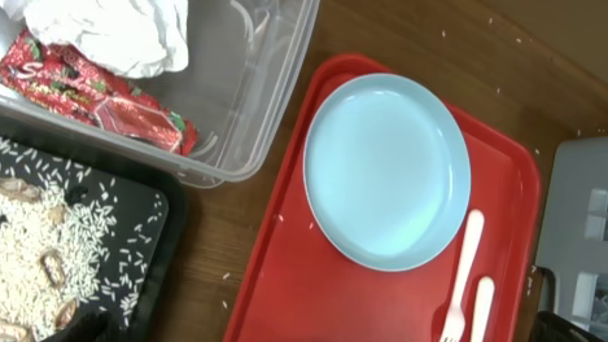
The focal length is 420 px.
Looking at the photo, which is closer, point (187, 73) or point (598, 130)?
point (187, 73)

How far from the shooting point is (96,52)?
0.30m

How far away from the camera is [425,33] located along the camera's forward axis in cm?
44.9

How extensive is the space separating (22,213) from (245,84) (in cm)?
18.9

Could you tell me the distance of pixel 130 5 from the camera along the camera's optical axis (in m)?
0.30

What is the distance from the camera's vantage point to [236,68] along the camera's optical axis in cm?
36.5

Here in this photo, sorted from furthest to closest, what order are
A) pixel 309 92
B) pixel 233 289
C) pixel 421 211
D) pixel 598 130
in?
pixel 598 130 → pixel 421 211 → pixel 309 92 → pixel 233 289

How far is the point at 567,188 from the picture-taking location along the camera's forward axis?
466mm

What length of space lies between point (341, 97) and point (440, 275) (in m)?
0.20

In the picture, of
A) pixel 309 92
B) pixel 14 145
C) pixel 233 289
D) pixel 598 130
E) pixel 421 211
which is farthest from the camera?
pixel 598 130

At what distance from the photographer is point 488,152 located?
0.46 m

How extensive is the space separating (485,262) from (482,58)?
0.23 m

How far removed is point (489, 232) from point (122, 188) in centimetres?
36.4

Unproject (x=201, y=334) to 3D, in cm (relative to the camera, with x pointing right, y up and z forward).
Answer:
(-8.0, -12.9, 33.2)

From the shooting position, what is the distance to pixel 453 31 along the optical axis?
0.46 m

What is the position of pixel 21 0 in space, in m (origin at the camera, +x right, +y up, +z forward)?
(-0.185, 0.112, 0.288)

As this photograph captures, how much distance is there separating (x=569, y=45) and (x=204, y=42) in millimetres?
449

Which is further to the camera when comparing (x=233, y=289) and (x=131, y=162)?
(x=233, y=289)

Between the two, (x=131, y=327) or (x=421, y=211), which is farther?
(x=421, y=211)

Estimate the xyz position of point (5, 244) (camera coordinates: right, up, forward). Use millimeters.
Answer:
(-201, -50, 292)

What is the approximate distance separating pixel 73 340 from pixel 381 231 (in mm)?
339

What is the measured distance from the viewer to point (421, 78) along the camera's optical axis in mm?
439

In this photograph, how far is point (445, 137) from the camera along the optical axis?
1.390ft
